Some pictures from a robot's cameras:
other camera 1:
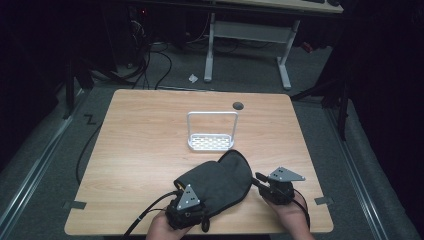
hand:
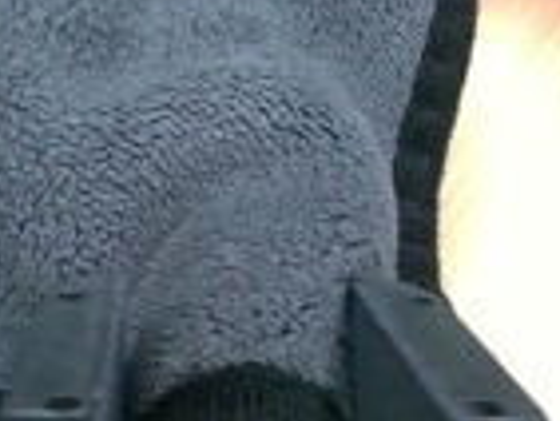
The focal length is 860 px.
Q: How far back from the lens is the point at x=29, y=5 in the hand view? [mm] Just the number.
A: 157
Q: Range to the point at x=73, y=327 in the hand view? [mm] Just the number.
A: 88
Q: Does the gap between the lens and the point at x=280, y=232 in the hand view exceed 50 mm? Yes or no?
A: yes
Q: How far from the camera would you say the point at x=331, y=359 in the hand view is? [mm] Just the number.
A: 97
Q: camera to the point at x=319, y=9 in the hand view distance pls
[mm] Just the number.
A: 171
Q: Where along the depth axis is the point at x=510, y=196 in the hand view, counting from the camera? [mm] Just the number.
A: 196
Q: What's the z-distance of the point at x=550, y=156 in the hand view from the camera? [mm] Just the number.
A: 207
